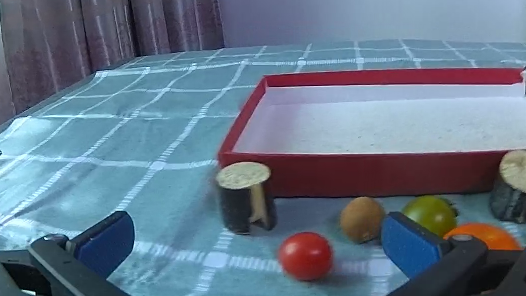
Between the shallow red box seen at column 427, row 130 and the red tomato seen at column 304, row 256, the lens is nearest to the red tomato.
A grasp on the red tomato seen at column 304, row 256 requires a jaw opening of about 2.8cm.
